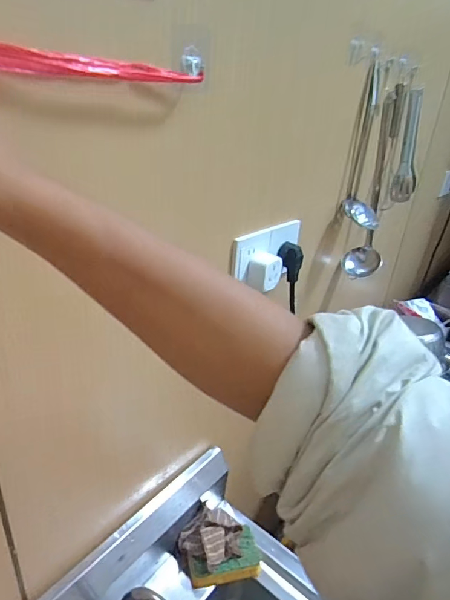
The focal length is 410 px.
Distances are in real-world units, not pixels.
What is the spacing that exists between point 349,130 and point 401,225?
23.74 inches

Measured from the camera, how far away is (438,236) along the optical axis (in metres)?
1.574

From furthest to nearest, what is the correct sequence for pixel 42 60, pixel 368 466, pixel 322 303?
1. pixel 322 303
2. pixel 42 60
3. pixel 368 466

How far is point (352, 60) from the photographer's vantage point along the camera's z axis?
2.131ft

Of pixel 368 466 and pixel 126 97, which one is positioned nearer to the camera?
pixel 368 466

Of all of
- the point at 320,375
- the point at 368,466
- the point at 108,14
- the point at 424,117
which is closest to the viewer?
the point at 368,466

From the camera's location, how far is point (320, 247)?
81.3 cm

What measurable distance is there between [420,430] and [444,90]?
1.223 metres

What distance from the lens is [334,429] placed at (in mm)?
200

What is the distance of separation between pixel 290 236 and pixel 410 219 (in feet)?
2.444

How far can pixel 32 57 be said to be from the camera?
28.9 cm

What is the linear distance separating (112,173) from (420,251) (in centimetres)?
147.0

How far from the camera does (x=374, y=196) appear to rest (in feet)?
2.810

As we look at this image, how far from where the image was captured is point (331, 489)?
7.41 inches

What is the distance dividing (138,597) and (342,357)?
423 mm

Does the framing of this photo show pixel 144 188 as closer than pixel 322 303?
Yes

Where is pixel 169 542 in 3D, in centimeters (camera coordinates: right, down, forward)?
(-8.9, 38.9, 65.7)

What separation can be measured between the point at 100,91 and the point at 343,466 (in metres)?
0.331

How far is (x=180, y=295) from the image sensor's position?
22.0 cm

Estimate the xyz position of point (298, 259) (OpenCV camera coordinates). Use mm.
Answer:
(117, -64, 655)

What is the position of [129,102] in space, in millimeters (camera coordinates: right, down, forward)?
(-86, -176, 366)

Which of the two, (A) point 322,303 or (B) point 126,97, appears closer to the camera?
(B) point 126,97

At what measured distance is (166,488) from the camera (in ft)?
2.054
